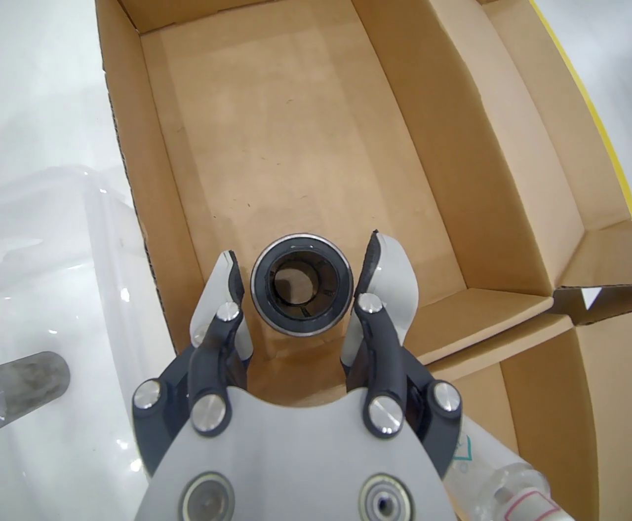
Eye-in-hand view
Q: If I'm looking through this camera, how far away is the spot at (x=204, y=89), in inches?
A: 7.7 in.
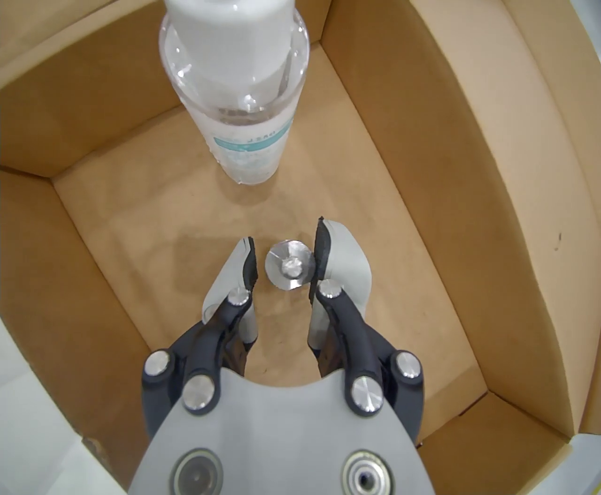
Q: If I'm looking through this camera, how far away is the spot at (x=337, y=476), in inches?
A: 1.7 in.
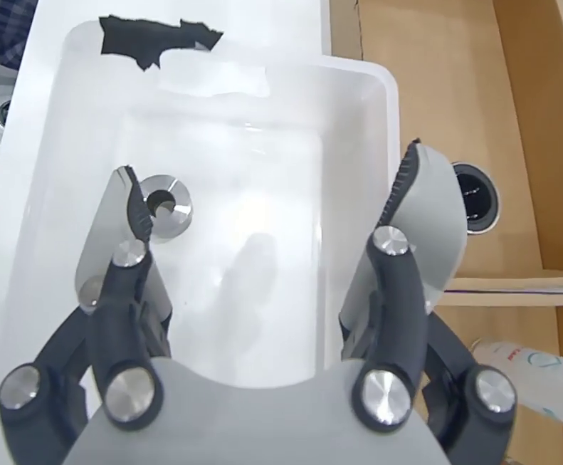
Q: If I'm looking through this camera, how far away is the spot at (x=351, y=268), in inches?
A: 9.5 in.
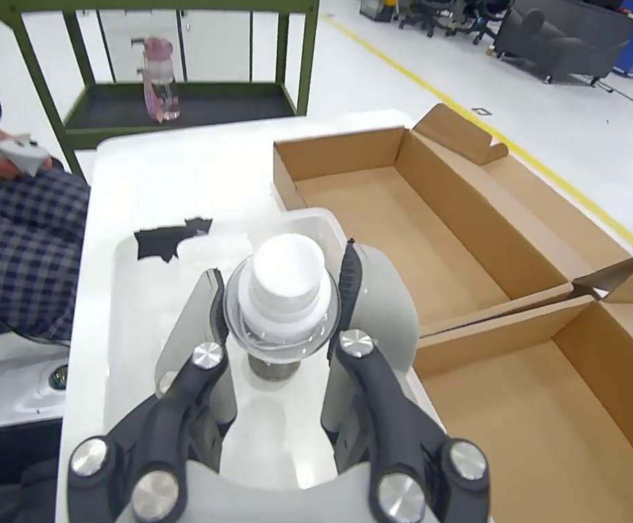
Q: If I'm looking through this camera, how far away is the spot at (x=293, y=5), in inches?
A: 28.0 in.
